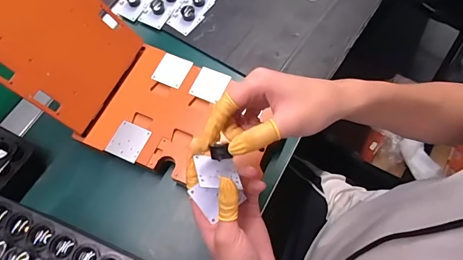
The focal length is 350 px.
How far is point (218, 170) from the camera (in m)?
0.36
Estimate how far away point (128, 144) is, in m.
0.47
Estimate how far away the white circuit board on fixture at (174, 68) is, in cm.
51.1
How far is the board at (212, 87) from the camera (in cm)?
50.2
